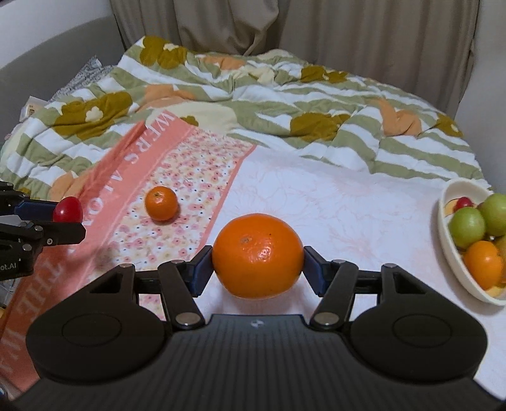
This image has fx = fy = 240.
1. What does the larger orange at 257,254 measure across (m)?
I'd say 0.050m.
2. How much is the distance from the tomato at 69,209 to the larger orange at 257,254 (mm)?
Around 157mm.
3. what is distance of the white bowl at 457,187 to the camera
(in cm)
The white bowl at 457,187 sits about 25.0cm away.
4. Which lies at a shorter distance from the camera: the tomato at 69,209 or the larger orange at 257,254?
The nearer one is the larger orange.
